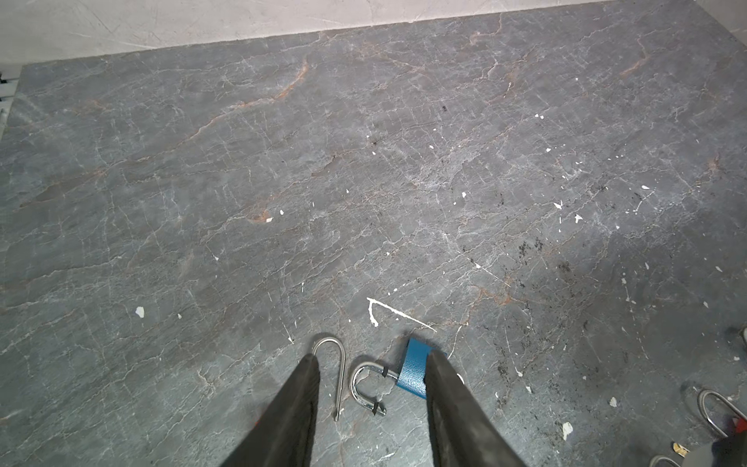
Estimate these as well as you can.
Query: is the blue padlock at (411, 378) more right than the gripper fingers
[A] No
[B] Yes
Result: B
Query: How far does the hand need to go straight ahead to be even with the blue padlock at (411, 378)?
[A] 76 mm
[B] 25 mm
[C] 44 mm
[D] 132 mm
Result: A
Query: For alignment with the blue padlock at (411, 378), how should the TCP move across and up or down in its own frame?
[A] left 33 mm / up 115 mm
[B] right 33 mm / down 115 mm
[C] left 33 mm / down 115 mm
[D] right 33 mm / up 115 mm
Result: B
